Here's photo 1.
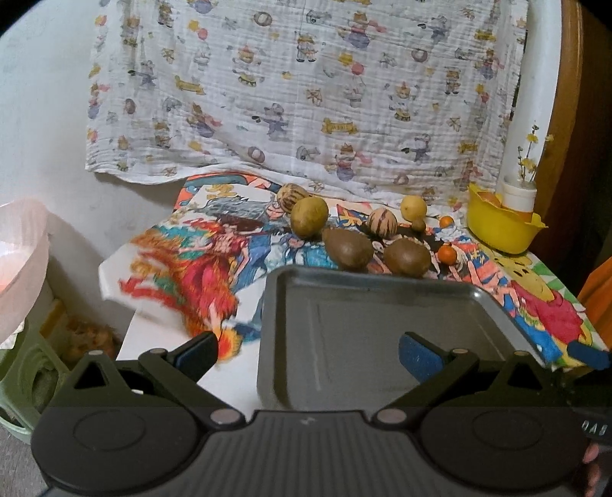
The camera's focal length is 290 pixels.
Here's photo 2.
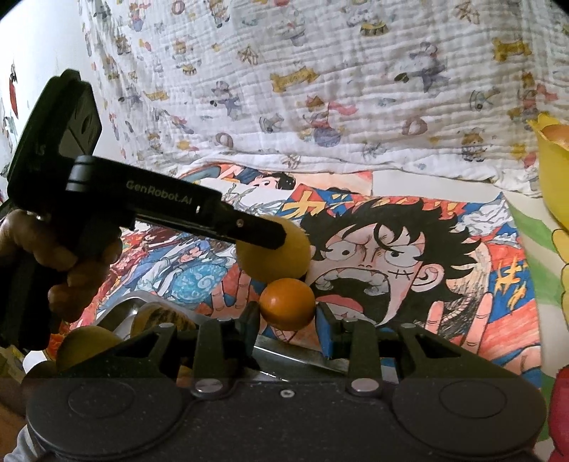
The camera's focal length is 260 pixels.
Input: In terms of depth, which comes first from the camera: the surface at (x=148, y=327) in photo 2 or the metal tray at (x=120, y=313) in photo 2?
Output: surface at (x=148, y=327) in photo 2
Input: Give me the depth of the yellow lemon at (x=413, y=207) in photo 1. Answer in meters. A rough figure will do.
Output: 0.54
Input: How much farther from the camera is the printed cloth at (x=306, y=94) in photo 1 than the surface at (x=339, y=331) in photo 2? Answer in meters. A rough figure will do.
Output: 0.37
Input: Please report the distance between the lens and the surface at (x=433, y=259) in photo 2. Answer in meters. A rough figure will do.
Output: 0.20
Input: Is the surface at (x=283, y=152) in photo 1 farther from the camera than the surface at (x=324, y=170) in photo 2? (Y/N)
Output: Y
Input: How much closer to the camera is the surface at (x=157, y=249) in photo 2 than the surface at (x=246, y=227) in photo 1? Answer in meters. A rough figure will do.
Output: 0.08
